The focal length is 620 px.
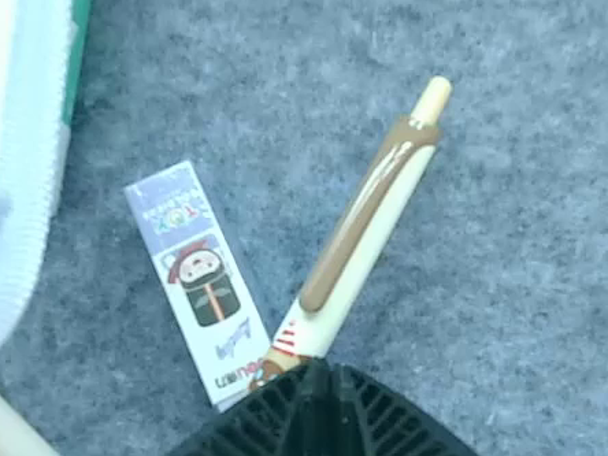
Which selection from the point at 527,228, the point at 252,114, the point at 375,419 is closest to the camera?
the point at 375,419

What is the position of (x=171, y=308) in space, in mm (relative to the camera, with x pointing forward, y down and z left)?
(147, 19, 31)

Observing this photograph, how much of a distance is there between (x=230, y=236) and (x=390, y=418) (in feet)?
0.20

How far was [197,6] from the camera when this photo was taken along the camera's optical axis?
0.16m

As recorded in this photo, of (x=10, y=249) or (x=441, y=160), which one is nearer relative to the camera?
(x=10, y=249)

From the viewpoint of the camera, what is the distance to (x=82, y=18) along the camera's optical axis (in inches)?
6.43

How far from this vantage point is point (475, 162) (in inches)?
5.47

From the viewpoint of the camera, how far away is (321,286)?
11.8 centimetres

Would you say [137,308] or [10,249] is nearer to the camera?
[10,249]

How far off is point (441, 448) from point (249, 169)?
0.08 m

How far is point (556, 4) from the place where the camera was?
0.14 metres

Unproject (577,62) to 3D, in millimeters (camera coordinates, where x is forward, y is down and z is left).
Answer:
(138, -38, -62)

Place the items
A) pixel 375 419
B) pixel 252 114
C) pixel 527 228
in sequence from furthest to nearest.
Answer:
pixel 252 114 > pixel 527 228 > pixel 375 419

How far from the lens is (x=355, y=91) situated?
0.15 meters

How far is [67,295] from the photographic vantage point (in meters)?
0.15

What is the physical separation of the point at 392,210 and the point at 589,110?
0.178 ft

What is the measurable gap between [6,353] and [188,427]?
0.05 meters

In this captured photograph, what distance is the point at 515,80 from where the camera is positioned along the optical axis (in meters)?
0.14

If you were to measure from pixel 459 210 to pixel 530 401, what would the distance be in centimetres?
4.5

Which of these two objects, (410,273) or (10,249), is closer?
(10,249)

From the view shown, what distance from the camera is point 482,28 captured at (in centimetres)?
14.5

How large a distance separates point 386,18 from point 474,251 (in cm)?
6.0

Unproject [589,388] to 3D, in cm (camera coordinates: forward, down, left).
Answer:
(12.4, 3.4, -6.0)
